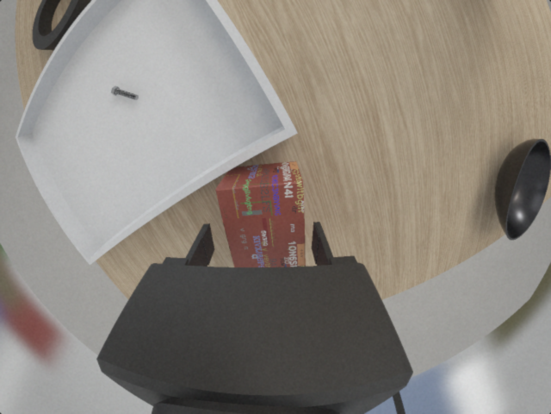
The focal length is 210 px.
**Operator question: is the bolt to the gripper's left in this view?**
Yes

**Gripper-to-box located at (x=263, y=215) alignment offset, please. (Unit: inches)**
Right 0.1 inches; up 0.9 inches

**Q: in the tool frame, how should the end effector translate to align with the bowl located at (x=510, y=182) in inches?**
Right 10.7 inches; up 2.2 inches

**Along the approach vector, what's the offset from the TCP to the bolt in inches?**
1.4 inches

